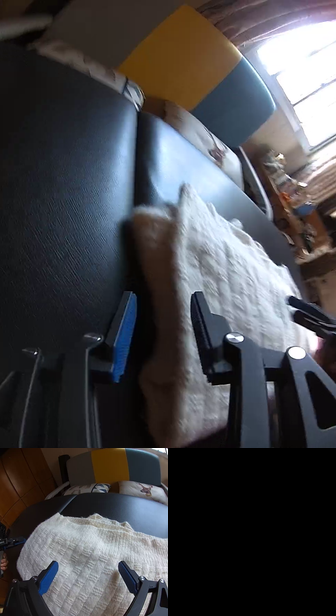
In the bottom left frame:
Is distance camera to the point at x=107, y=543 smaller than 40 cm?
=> yep
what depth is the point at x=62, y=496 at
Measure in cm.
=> Estimated at 53.7 cm.
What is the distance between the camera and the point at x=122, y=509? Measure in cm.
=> Approximately 28.4 cm.
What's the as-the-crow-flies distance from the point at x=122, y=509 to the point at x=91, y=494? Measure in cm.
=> About 21.6 cm.
